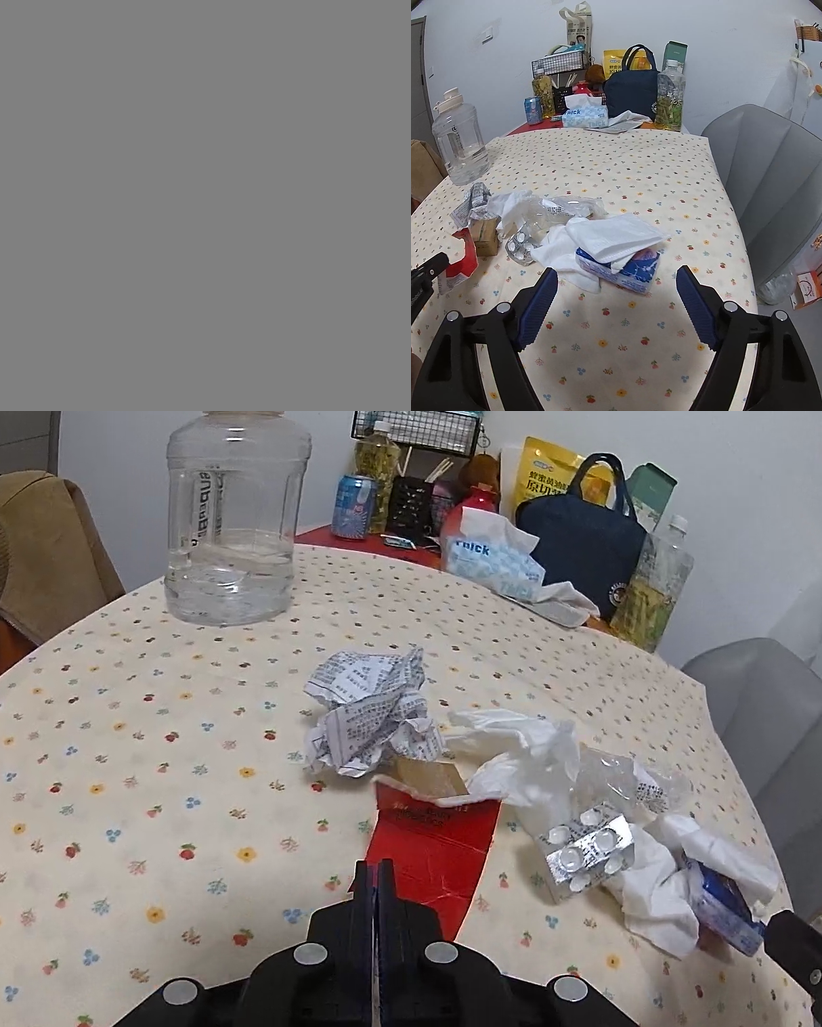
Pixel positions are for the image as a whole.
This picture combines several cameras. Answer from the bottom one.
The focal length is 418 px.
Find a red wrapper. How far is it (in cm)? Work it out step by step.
Location: (432, 839)
Endpoints: (366, 854), (481, 871)
Apparent size = sqrt((481 - 366)^2 + (871 - 854)^2) = 116 px
True size: about 4.7 cm
Depth = focal length * true size / apparent size = 418 * 4.7 / 116 = 16.9 cm
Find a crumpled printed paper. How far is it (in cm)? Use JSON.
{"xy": [370, 713], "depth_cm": 19.3}
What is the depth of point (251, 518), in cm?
28.2
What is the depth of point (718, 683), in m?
0.52
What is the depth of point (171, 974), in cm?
12.7
